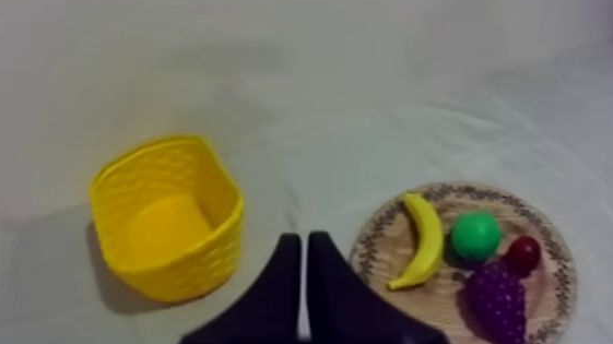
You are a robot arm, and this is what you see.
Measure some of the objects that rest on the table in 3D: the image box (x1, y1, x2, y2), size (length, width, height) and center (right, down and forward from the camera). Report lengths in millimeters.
- yellow basket: [90, 135, 244, 301]; [236, 197, 113]; [-194, 70, 576] mm

